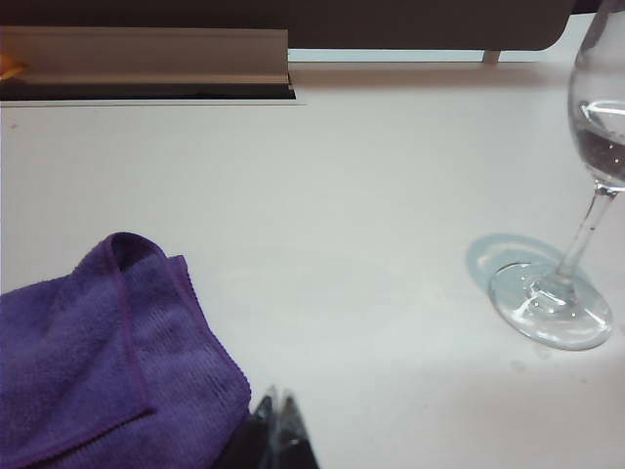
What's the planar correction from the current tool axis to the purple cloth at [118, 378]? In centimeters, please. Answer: left by 9.1 / down by 8.8
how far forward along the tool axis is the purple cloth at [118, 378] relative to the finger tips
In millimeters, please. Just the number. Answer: 92
